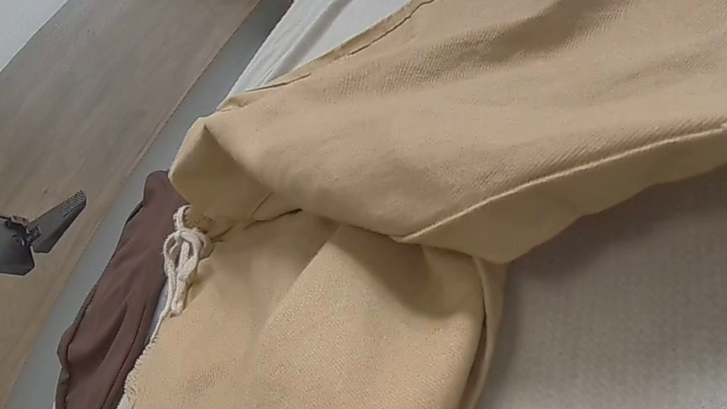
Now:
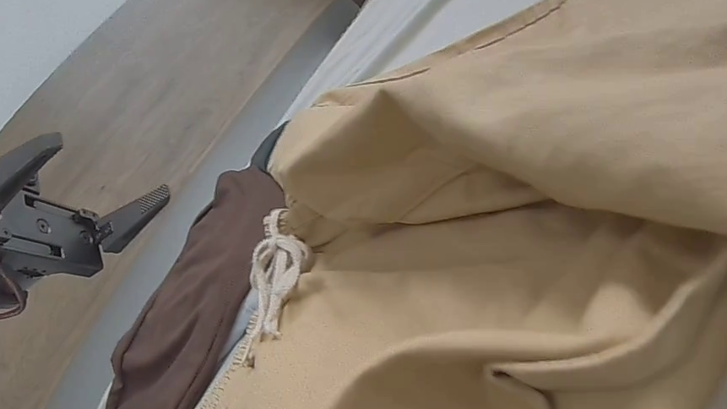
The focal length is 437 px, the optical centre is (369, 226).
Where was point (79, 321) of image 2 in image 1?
[32, 320]
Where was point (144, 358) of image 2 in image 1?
[85, 348]
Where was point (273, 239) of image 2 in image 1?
[178, 232]
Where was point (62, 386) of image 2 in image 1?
[19, 384]
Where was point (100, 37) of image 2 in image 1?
[36, 45]
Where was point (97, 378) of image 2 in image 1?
[50, 373]
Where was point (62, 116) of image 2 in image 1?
[3, 123]
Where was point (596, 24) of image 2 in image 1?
[426, 34]
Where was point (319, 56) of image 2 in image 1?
[250, 52]
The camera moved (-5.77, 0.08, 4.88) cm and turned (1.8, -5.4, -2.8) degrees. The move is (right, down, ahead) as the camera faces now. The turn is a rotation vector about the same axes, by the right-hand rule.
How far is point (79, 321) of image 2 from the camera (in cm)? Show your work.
Match in image 1: (32, 320)
Lens distortion: too large to triangulate
Estimated depth ≈ 74.1 cm
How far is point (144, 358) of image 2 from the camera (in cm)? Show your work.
Match in image 1: (85, 348)
Lens distortion: too large to triangulate
Estimated depth ≈ 43.7 cm
